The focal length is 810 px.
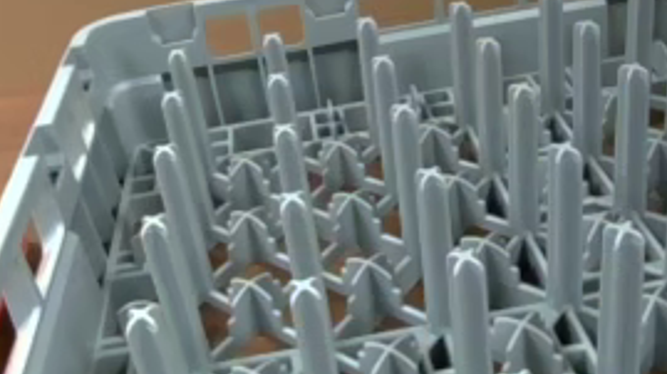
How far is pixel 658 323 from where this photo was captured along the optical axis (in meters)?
0.308

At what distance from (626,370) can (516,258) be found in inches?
3.73

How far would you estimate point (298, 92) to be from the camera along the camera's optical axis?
0.490 m

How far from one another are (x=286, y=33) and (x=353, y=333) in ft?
0.692

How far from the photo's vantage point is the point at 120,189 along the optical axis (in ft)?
1.512

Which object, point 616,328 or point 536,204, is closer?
point 616,328

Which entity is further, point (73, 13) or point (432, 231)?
point (73, 13)

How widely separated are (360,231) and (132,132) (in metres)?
0.158

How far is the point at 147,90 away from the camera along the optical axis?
1.530ft

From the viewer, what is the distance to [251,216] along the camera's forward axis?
40.4 cm

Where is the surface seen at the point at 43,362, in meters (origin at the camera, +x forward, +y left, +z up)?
(0.301, 0.105, -0.063)

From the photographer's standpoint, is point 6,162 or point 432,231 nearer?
point 432,231

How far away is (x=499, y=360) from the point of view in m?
0.320

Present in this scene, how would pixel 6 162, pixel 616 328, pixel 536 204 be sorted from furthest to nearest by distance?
1. pixel 6 162
2. pixel 536 204
3. pixel 616 328

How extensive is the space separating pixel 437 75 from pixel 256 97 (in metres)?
0.111

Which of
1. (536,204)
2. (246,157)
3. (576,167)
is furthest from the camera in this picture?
(246,157)

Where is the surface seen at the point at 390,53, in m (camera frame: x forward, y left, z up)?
(0.484, -0.035, 0.082)

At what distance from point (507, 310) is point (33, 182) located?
0.203 m

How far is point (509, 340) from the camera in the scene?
0.320 meters

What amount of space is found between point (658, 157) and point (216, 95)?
9.73 inches

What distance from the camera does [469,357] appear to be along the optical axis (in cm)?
28.4

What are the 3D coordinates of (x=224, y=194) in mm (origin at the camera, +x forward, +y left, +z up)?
(450, 60, -3)

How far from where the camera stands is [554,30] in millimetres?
458
